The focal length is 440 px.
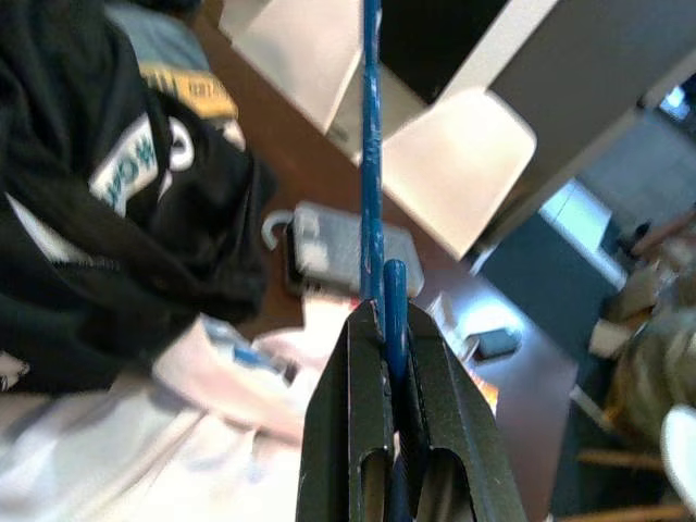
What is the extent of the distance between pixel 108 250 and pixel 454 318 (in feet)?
1.469

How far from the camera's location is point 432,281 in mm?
627

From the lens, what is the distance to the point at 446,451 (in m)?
0.066

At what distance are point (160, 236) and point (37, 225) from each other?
69 millimetres

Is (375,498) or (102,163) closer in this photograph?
(375,498)

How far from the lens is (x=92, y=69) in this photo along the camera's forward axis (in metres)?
0.276

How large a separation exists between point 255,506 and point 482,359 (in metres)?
0.381

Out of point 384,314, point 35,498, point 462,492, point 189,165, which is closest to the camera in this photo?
point 462,492

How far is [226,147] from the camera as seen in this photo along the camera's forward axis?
34.7cm

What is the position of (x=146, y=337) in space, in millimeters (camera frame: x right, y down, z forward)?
(-121, 50, 266)

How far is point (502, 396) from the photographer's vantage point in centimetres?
53.8

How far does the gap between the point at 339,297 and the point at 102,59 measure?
0.305 meters

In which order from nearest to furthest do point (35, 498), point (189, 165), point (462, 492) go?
point (462, 492) → point (35, 498) → point (189, 165)

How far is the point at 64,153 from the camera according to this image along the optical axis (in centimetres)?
25.1

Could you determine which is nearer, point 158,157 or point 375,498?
point 375,498

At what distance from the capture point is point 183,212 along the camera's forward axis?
11.94 inches

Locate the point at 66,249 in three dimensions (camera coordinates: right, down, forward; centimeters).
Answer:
(-15.2, -0.3, 24.0)

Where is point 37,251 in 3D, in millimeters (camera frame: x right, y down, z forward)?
(-154, -2, 220)

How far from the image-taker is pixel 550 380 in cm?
61.1

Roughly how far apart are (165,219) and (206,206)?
0.110 feet

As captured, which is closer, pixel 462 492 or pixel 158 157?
pixel 462 492

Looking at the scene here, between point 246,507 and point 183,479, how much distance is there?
4.0 cm

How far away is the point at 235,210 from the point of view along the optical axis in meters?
0.328
